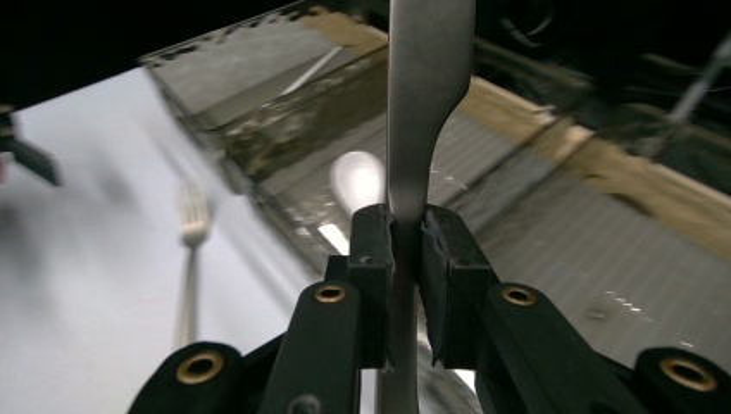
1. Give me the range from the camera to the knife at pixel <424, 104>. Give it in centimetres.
8.7 cm
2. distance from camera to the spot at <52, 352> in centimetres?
26.4 cm
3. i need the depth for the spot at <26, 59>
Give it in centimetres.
51.2 cm
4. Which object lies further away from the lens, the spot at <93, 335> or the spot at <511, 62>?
the spot at <511, 62>
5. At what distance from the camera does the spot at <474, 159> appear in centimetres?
36.2 cm
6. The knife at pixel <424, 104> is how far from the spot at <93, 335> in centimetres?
30.2 cm
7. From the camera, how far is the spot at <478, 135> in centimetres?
38.3 cm
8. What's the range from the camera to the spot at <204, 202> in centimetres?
34.4 cm
